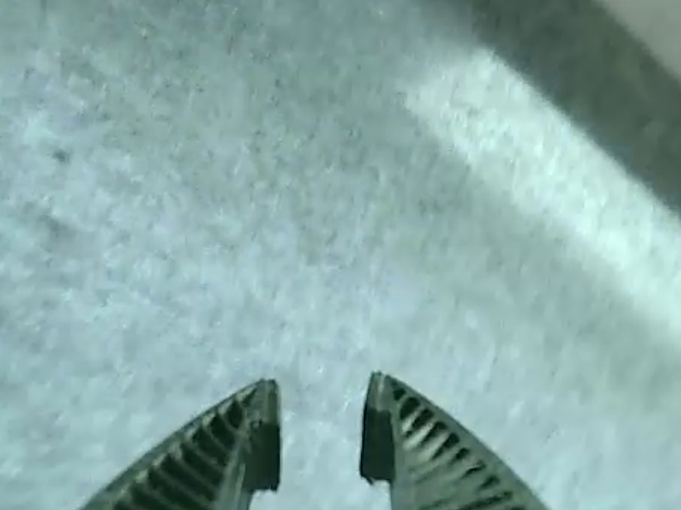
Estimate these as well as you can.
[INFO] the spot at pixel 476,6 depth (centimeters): 32
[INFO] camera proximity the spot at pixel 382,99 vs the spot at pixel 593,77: spot at pixel 382,99
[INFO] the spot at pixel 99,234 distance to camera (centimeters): 21
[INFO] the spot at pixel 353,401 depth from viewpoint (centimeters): 24
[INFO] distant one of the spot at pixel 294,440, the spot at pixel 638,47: spot at pixel 638,47
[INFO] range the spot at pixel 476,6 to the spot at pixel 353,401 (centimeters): 20
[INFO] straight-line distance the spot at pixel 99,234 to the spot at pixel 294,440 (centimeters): 9
